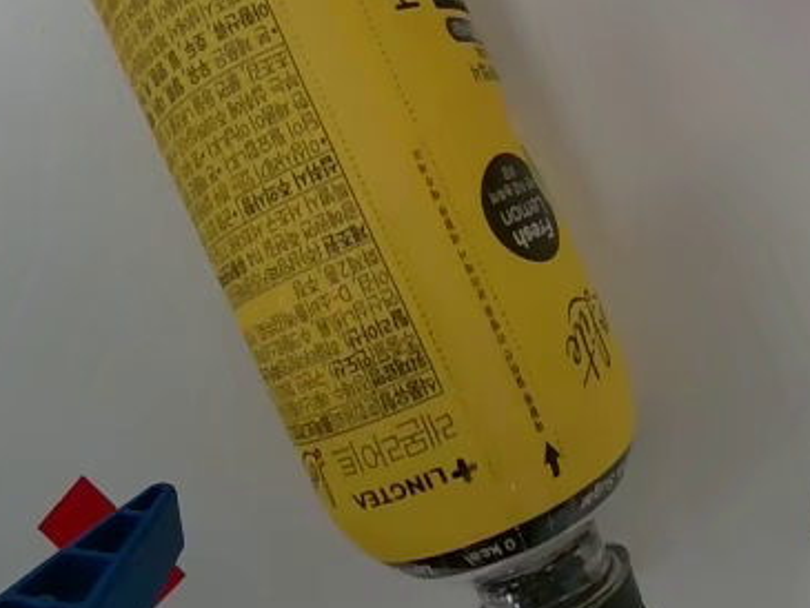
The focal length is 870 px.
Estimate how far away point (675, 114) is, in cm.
19.0
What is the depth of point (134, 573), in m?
0.121
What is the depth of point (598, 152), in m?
0.193
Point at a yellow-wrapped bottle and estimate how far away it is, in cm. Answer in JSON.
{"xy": [340, 140], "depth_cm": 13.6}
